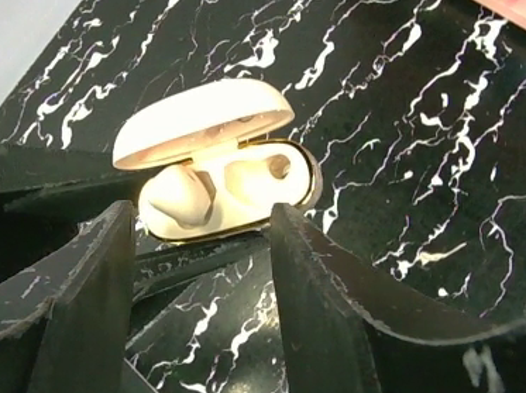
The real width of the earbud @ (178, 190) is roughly 19 mm.
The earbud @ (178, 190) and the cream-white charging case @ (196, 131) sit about 18 mm from each other.
